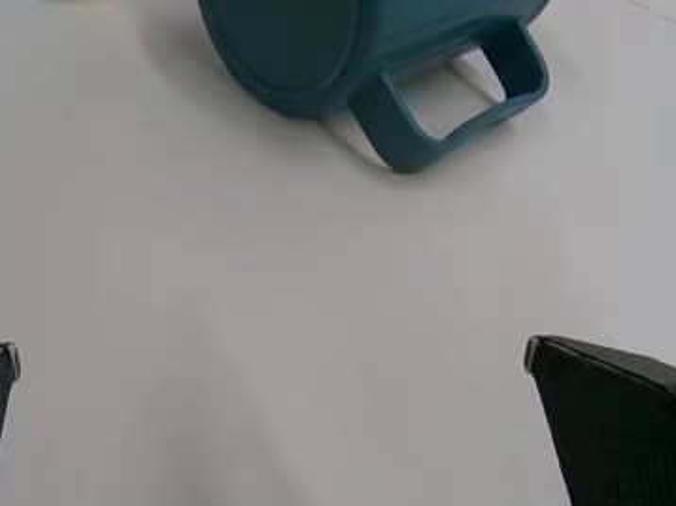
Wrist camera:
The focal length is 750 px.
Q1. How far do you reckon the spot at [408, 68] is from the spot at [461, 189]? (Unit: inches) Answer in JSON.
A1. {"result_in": 1.6}

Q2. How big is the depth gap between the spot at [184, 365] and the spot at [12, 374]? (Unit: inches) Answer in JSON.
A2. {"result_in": 2.5}

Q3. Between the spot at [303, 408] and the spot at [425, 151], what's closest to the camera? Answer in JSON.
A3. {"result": "spot at [303, 408]"}

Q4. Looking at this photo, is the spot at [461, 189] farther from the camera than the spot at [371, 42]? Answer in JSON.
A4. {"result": true}

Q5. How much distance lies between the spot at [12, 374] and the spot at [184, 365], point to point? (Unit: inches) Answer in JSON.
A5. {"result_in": 2.5}

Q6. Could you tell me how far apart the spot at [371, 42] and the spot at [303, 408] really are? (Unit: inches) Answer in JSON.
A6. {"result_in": 4.0}

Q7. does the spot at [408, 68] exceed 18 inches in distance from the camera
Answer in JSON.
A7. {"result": false}

